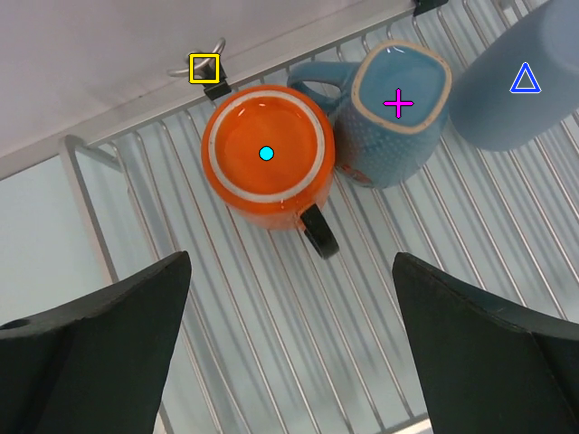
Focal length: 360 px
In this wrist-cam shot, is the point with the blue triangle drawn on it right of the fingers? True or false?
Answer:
True.
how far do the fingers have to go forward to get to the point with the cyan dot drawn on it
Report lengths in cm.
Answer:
About 8.3 centimeters.
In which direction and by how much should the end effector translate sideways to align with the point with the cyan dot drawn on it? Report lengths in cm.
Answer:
Left 1.4 centimeters.
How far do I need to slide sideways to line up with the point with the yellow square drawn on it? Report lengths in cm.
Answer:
Left 6.0 centimeters.
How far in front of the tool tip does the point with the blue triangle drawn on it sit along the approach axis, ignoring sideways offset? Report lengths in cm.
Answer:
About 11.3 centimeters.
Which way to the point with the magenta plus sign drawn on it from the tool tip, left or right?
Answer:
Right.
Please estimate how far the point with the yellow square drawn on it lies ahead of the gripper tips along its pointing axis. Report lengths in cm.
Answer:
About 15.2 centimeters.
